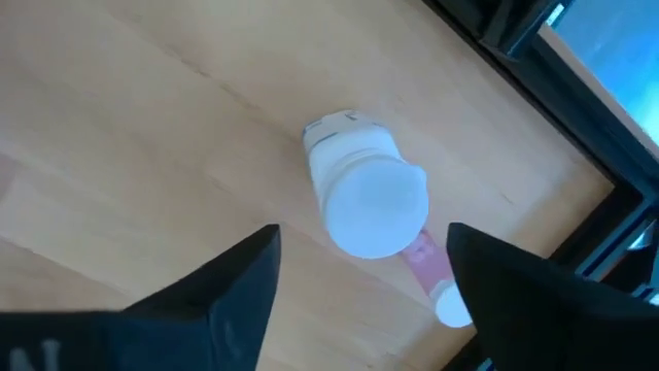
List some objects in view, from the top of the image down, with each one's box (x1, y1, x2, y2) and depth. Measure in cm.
black metal frame: [423, 0, 659, 371]; 22.4 cm
white pill bottle: [303, 110, 428, 259]; 12.0 cm
pink tube: [401, 229, 453, 297]; 20.2 cm

